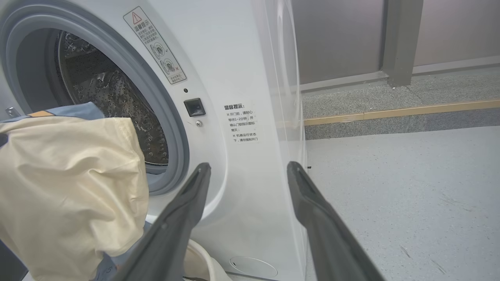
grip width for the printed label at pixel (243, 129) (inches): 1.4
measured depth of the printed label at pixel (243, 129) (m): 0.221
